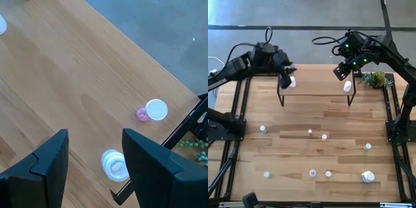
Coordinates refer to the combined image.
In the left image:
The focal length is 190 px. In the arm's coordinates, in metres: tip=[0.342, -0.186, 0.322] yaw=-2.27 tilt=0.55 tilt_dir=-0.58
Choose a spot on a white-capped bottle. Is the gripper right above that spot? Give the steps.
White-capped bottle: pixel (113, 164)
Where the gripper would land: (96, 138)
Gap right in the image ≈ 0.019 m
Gap up in the image ≈ -0.032 m
Image right, in the arm's axes = (cos(yaw), sin(yaw)) = (cos(-2.27), sin(-2.27)) = (-0.644, -0.765)
Image up, in the arm's axes = (-sin(yaw), cos(yaw)) = (0.765, -0.644)
Move = gap right * image right + gap up * image up = 0.019 * (-0.644, -0.765) + (-0.032) * (0.765, -0.644) = (-0.037, 0.006) m
New position = tip + move = (0.342, -0.186) + (-0.037, 0.006) = (0.305, -0.180) m
Distance to move = sqrt((-0.037)^2 + 0.006^2) = 0.037 m
Lined up (within 0.02 m)? 0.037 >= 0.02, so no
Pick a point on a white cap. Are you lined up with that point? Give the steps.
White cap: pixel (155, 111)
Where the gripper would land: (96, 138)
Gap right in the image ≈ 0.072 m
Gap up in the image ≈ 0.033 m
Image right, in the arm's axes = (cos(yaw), sin(yaw)) = (cos(-2.27), sin(-2.27)) = (-0.644, -0.765)
Image up, in the arm's axes = (-sin(yaw), cos(yaw)) = (0.765, -0.644)
Move = gap right * image right + gap up * image up = 0.072 * (-0.644, -0.765) + 0.033 * (0.765, -0.644) = (-0.021, -0.076) m
New position = tip + move = (0.342, -0.186) + (-0.021, -0.076) = (0.321, -0.262) m
Distance to move = sqrt((-0.021)^2 + (-0.076)^2) = 0.079 m
Lined up (within 0.02 m)? 0.079 >= 0.02, so no
